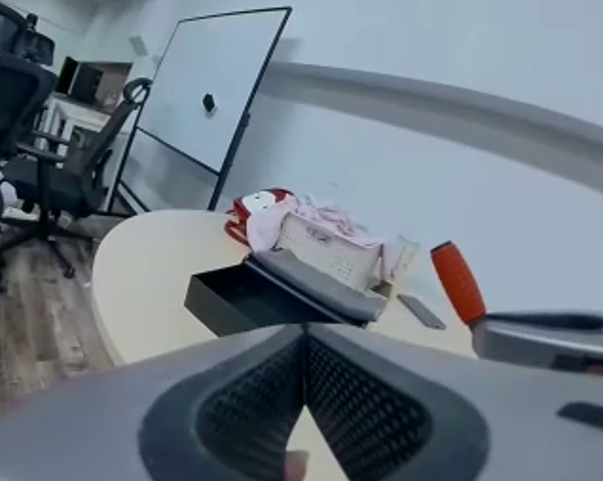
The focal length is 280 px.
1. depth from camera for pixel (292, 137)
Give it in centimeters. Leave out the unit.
138
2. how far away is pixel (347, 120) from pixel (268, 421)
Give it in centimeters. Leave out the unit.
129
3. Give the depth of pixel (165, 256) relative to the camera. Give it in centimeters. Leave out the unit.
55
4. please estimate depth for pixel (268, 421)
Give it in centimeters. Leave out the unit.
10
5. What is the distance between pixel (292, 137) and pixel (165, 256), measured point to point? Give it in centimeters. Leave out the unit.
103
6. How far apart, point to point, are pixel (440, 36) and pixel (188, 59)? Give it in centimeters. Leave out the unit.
148
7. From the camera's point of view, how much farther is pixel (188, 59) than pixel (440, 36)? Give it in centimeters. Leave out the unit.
66
